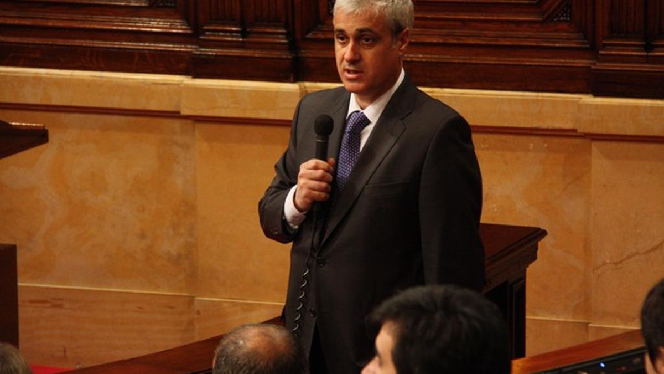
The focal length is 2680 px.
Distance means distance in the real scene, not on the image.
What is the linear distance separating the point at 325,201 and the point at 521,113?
442 cm

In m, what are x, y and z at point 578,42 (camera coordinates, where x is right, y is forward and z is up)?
(1.01, 10.98, 0.59)

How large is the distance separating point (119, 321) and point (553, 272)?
2187 millimetres

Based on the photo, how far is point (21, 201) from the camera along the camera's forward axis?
40.6 feet

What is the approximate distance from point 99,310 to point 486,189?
6.90 feet

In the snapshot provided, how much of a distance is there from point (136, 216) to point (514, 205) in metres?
1.89

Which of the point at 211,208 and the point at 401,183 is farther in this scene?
the point at 211,208

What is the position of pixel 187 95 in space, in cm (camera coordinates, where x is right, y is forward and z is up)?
(-63, 1169, 40)

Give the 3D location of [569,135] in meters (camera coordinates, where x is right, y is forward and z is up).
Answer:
(0.98, 11.01, 0.21)

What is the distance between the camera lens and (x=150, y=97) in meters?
11.9

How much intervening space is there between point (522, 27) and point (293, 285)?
4.43 m

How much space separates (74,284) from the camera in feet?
40.7

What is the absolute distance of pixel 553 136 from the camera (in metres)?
11.1

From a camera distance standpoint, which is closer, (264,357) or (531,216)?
(264,357)

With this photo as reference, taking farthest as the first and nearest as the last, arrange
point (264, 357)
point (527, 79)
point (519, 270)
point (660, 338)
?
point (527, 79) → point (519, 270) → point (264, 357) → point (660, 338)

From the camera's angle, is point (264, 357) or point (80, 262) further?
point (80, 262)

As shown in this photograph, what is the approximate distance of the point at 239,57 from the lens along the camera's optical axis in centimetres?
1163

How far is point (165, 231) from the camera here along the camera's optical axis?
39.8ft

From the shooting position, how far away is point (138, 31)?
12.0 metres

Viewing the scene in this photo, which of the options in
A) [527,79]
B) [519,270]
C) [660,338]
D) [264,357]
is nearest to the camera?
[660,338]

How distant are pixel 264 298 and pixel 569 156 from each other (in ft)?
5.49

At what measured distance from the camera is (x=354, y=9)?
22.0ft

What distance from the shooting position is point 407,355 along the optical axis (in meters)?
4.15
